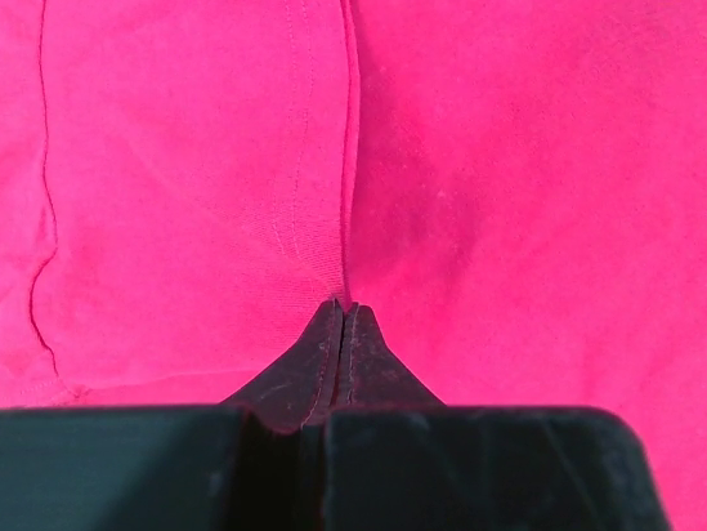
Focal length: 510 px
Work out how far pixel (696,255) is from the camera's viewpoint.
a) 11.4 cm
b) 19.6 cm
b

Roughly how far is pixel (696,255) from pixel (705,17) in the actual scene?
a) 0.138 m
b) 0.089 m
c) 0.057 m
b

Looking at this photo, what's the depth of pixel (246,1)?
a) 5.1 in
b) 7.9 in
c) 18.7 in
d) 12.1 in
b

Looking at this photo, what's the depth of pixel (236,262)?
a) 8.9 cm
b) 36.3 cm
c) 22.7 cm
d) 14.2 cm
c

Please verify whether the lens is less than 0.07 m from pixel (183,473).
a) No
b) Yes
b

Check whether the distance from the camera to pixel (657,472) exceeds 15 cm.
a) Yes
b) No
a

